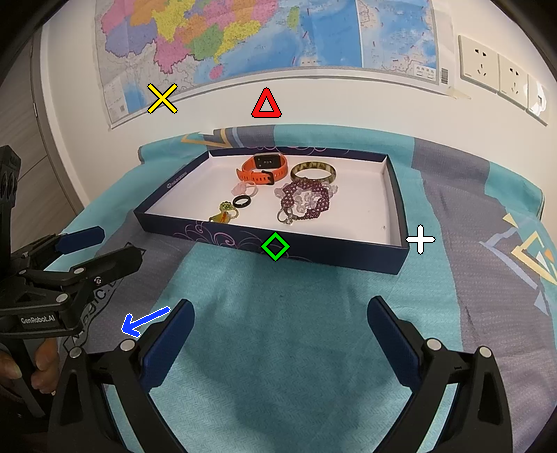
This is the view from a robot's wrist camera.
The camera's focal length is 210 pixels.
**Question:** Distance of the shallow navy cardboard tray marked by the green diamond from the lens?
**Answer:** Looks like 17.5 centimeters.

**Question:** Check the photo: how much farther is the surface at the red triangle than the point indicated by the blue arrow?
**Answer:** Roughly 20.2 centimeters.

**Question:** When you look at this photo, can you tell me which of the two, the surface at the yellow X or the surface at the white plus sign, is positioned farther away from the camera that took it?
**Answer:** The surface at the yellow X, it's more distant.

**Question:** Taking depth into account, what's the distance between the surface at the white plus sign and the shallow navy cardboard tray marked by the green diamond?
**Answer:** Close to 14.3 centimeters.

